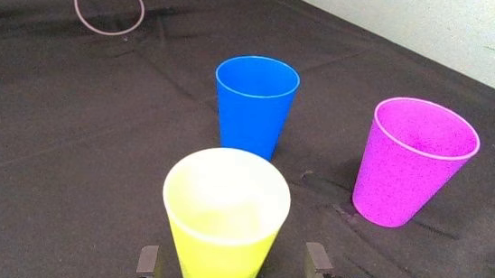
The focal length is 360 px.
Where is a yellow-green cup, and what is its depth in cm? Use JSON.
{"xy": [227, 198], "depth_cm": 20.9}
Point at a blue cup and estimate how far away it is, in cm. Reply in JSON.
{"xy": [256, 87], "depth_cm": 30.7}
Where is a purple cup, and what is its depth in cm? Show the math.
Pixel: (419, 142)
Edges: (353, 202), (446, 109)
Span in the image = √((446 - 353)² + (202 - 109)²) = 132 px
Real span ≈ 9.3 cm
Depth = focal length × real span / span in the image = 360 × 9.3 / 132 = 25.4 cm
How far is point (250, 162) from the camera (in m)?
0.196
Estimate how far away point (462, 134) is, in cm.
23.6
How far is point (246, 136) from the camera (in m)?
0.277
